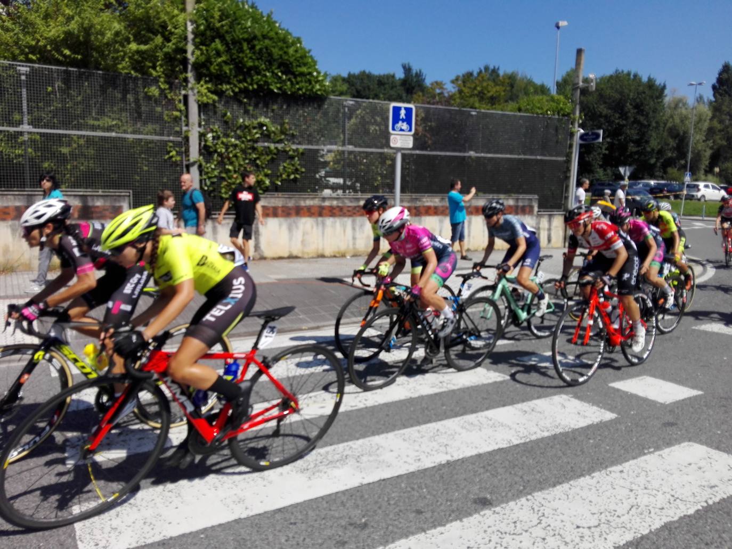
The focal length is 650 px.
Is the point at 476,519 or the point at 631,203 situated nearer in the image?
the point at 476,519

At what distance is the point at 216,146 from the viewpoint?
13523mm

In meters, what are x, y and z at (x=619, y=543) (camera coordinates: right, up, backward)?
(1.41, -1.50, -3.61)

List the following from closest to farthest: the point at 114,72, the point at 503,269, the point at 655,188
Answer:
the point at 503,269
the point at 114,72
the point at 655,188

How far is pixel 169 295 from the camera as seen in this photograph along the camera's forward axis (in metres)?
4.16

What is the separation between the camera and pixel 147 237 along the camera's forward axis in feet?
12.8

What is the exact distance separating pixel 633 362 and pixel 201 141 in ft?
31.8

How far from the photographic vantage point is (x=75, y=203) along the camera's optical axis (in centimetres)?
1174

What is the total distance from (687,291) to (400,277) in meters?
4.81

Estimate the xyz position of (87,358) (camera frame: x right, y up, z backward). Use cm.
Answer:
(-196, -59, -453)

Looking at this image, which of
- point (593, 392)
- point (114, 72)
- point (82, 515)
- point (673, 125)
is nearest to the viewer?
point (82, 515)

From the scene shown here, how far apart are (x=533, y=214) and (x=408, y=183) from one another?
164 inches

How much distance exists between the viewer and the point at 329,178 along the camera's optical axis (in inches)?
590

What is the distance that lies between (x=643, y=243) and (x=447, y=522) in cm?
550

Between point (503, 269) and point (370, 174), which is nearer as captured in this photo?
point (503, 269)

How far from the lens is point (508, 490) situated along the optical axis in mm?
4227

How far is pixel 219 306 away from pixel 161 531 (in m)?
1.39

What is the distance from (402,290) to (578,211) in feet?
7.23

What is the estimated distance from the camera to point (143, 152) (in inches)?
502

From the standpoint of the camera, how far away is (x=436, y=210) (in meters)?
16.3

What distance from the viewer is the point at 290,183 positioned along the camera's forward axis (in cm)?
1452

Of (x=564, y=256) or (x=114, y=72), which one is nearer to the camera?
(x=564, y=256)

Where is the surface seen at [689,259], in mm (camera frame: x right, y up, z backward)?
(8728, 402, -17422)
